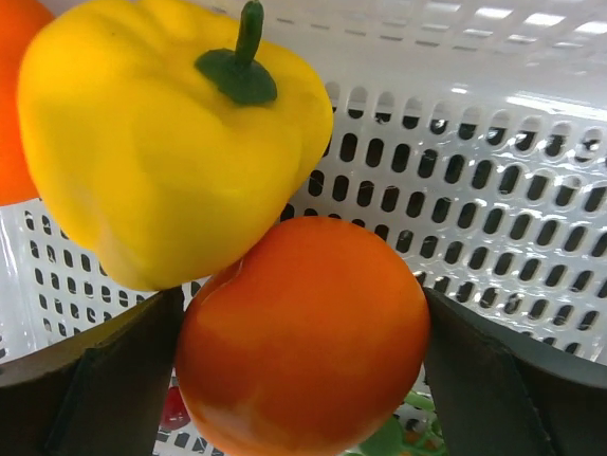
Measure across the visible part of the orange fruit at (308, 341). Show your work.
Actual size ≈ 7.8 cm
Endpoints: (199, 432), (404, 263)
Size in pixels = √((404 − 199)² + (432 − 263)²) = 266 px
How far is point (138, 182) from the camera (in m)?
0.086
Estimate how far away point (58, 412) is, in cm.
7.3
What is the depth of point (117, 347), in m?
0.096
